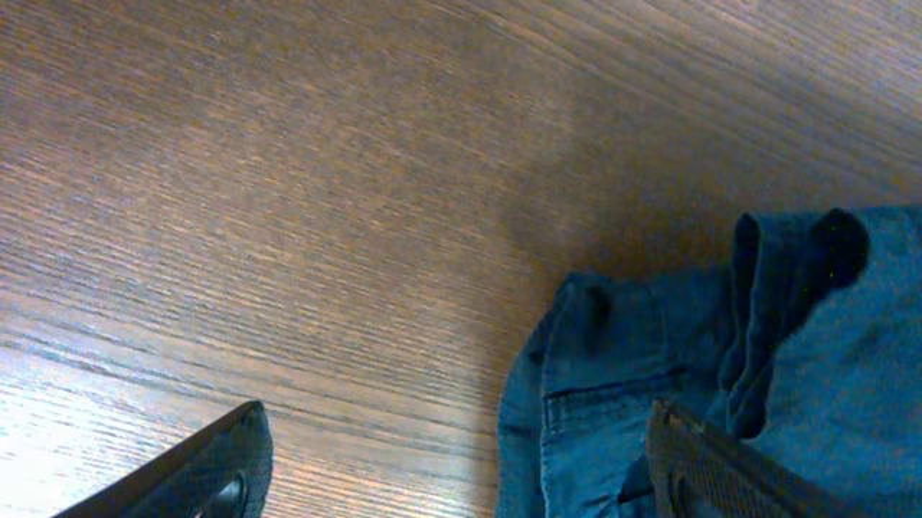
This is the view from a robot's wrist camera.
The navy garment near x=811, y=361 lies ahead of the gripper tips, along the gripper axis, by 5.0 centimeters.
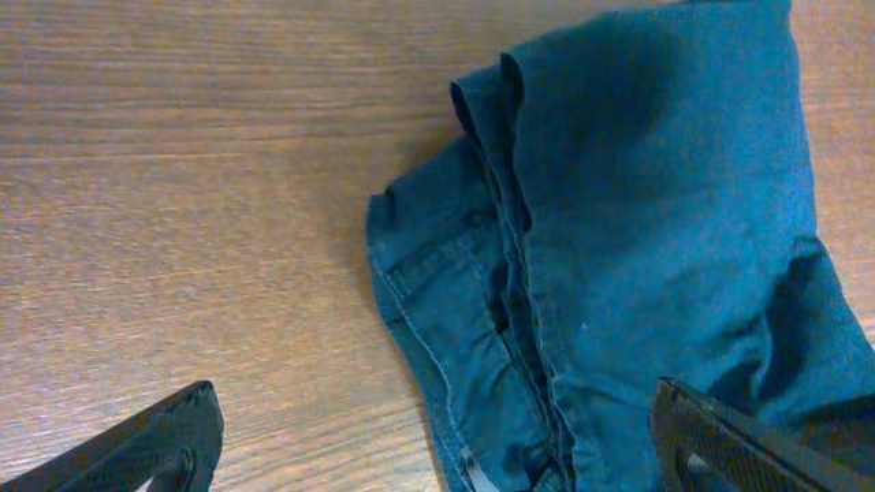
The navy garment near x=596, y=252 lies ahead of the gripper tips, along the gripper axis, by 12.3 centimeters.
